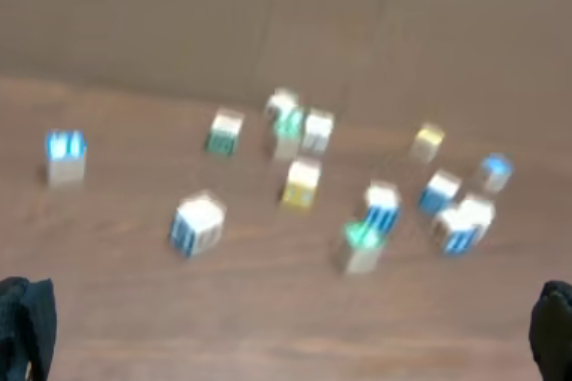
Query: lateral delta fingertips to the blue-faced cube seen at x=200, y=215
[meters]
Result: Left by 0.062 meters
Query: After a 0.6 meters push forward along its pointing axis, is the end effector still shy of the blue-faced cube seen at x=200, y=215?
Result: No
